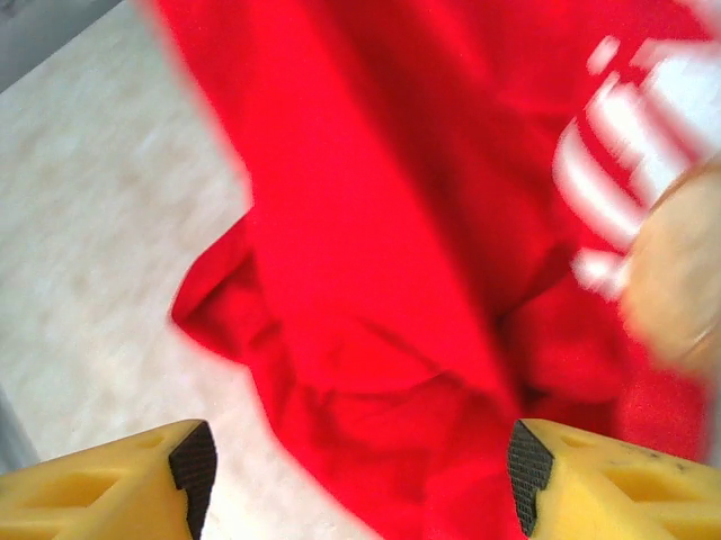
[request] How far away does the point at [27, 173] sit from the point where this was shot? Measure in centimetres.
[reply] about 45.7 centimetres
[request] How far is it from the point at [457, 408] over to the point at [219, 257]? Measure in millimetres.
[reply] about 202 millimetres
